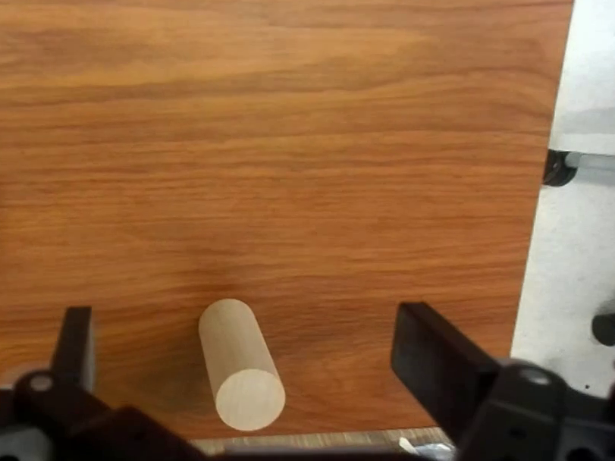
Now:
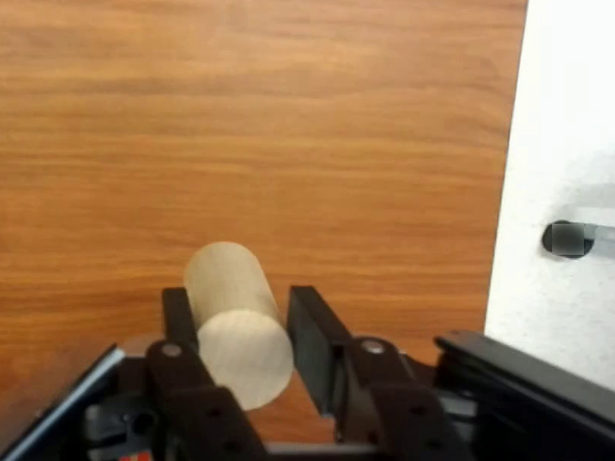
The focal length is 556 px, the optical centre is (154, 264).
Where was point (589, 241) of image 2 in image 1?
[573, 169]
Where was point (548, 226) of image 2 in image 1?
hidden
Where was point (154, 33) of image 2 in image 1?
[176, 29]
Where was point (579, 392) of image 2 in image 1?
on the gripper
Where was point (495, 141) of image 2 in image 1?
[539, 126]
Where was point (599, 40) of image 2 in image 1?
out of view
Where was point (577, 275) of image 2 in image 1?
[559, 201]
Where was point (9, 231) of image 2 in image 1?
[29, 252]
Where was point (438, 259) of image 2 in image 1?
[475, 252]
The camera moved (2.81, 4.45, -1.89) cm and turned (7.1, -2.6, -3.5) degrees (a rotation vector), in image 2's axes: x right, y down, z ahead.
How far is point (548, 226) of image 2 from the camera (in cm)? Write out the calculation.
Match in image 1: hidden, so can't triangulate
Depth ~ 112.6 cm
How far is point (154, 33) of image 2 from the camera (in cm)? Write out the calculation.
Match in image 1: (176, 29)
Lens distortion: small
Corrected for the turn = (176, 29) rotated by (-7.1, 2.6, 3.5) degrees = (212, 108)
Parallax in y = 108 - 33 = 75 px
Pixels from centre = 108 - 264 = -156 px
Depth = (focal length * move down - pixels from centre * move ahead) / parallax = (556 * 4.45 - (-156) * (-1.89)) / 75 = (2474.2 - 294.84) / 75 = 2179.36 / 75 = 29.1 cm
